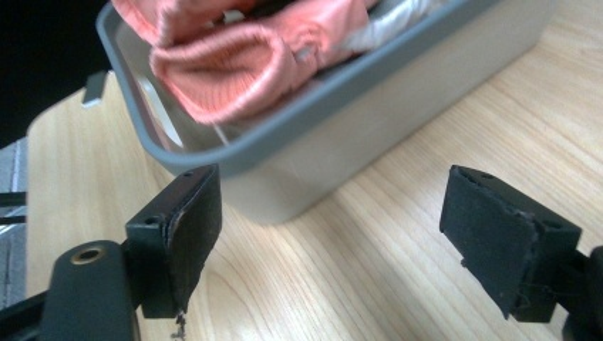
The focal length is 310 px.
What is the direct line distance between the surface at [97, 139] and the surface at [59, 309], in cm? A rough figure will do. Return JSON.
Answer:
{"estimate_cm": 28}
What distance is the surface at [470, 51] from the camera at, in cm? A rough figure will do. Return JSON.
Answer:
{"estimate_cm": 16}
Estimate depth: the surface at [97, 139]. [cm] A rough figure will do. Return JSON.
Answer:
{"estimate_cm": 28}
